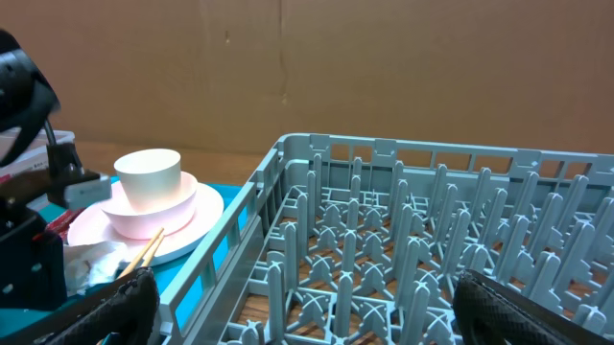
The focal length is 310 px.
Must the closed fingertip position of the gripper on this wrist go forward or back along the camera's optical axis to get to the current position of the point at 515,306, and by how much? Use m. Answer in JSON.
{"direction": "back", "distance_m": 0.026}

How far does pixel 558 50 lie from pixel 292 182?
1.522 ft

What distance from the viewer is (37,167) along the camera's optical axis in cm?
41.5

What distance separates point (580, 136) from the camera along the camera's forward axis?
52.7 centimetres

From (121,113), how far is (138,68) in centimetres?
11.7

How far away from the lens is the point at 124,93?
25.63 inches

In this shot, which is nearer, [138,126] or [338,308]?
[338,308]

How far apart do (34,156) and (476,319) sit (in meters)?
0.52

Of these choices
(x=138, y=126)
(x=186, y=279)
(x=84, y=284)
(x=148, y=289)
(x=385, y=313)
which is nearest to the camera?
(x=148, y=289)

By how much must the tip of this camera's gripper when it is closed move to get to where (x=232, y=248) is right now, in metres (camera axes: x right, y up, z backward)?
(-0.067, -0.038, -0.195)

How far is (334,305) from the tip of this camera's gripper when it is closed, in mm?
219

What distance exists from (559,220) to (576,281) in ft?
0.24

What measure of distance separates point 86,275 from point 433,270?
0.36m

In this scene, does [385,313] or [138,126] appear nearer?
[385,313]

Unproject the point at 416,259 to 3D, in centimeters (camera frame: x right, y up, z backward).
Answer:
(9.3, -7.3, -25.8)

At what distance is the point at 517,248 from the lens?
1.025ft

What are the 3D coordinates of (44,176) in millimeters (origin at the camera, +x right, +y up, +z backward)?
(-232, -5, -275)

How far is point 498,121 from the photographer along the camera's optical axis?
1.769ft

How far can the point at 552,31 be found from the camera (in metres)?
0.47

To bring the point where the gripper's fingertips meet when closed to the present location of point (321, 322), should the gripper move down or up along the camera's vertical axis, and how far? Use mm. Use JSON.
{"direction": "down", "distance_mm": 99}

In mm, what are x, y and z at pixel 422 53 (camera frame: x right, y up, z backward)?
(197, 197, -516)

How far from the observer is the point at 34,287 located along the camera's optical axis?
25.7 cm

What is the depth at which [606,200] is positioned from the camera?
0.32 metres

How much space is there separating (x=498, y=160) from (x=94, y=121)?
79.2cm

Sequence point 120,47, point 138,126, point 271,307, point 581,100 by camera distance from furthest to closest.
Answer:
1. point 138,126
2. point 120,47
3. point 581,100
4. point 271,307

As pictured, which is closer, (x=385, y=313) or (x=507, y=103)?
(x=385, y=313)

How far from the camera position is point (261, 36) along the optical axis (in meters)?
0.55
